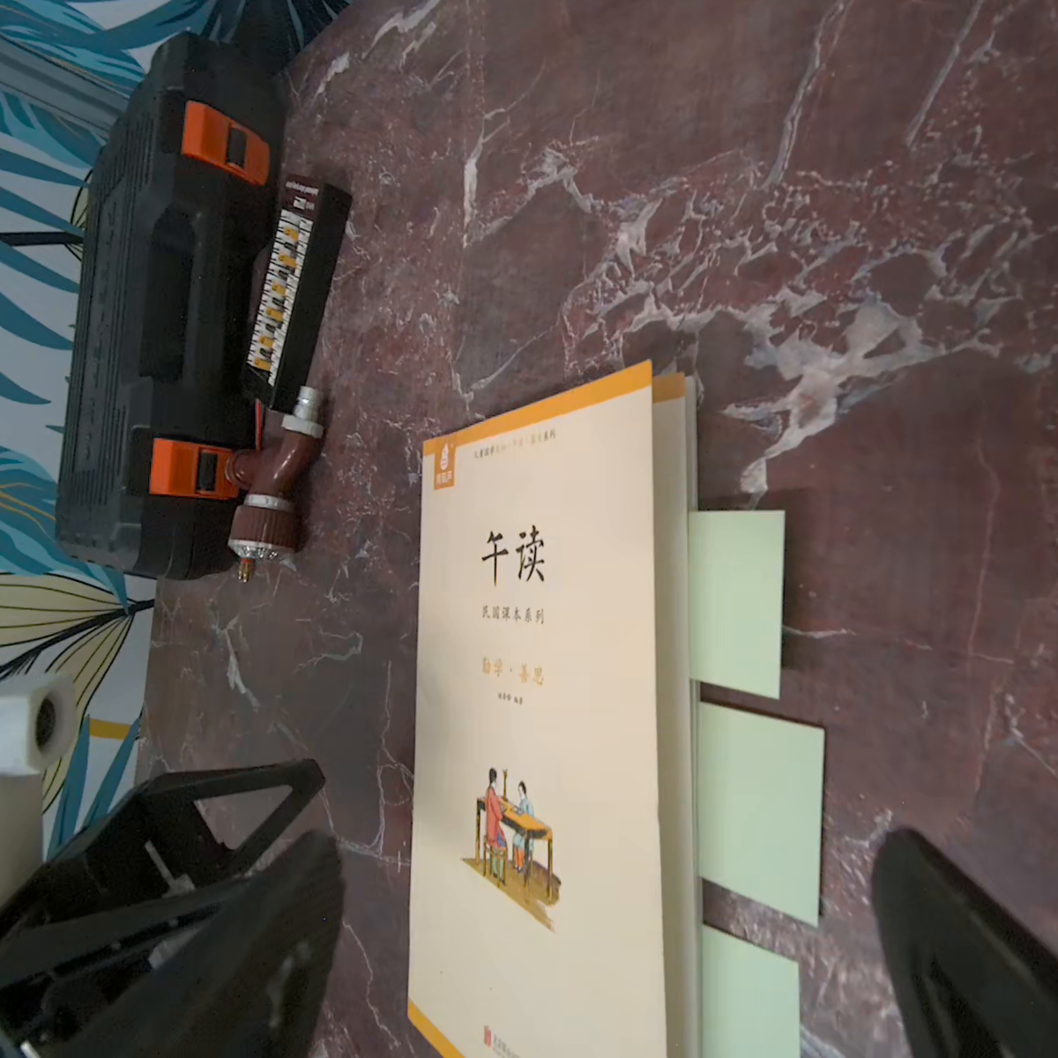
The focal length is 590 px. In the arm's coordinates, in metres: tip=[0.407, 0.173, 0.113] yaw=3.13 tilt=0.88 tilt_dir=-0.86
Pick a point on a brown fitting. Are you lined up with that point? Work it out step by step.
Brown fitting: pixel (277, 476)
Spot straight below the gripper: (825, 752)
Gap right in the image ≈ -0.334 m
Gap up in the image ≈ 0.117 m
Image right, in the arm's axes = (cos(yaw), sin(yaw)) = (cos(3.13), sin(3.13)) = (-1.000, 0.012)
Image up, in the arm's axes = (-sin(yaw), cos(yaw)) = (-0.012, -1.000)
Move = gap right * image right + gap up * image up = -0.334 * (-1.000, 0.012) + 0.117 * (-0.012, -1.000) = (0.333, -0.121) m
Goal = tip + move = (0.407, 0.173) + (0.333, -0.121) = (0.740, 0.052) m
Length of the move = sqrt(0.333^2 + (-0.121)^2) = 0.354 m
Lined up (within 0.02 m)? 0.354 >= 0.02, so no
